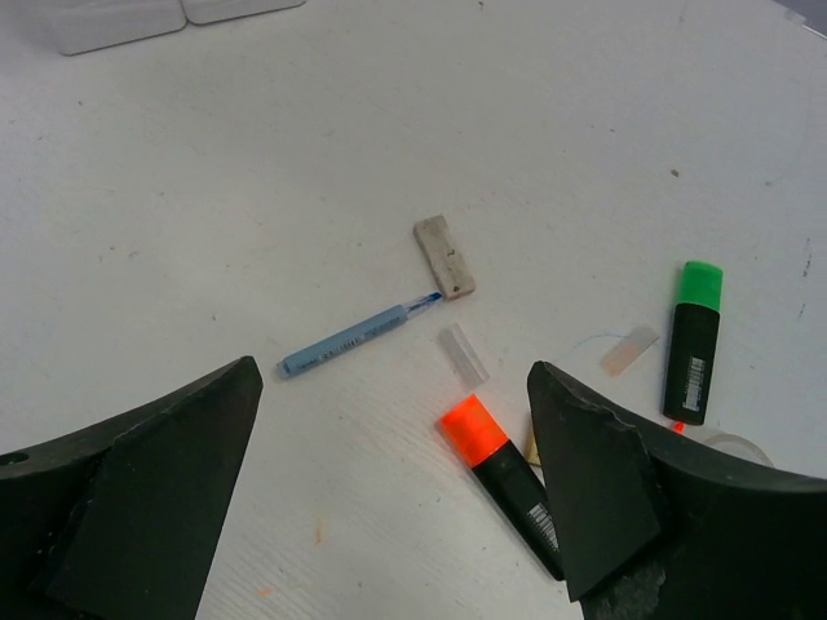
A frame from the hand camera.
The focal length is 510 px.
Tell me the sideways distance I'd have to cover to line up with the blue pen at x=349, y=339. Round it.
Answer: I'd say 3 cm to the left.
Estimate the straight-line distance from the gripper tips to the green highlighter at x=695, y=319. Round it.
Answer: 24 cm.
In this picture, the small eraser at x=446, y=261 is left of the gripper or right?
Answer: Right, no doubt.
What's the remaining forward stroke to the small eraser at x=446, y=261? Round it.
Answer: About 14 cm along the axis.
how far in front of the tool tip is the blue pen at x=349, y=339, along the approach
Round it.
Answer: That'd be 10 cm.
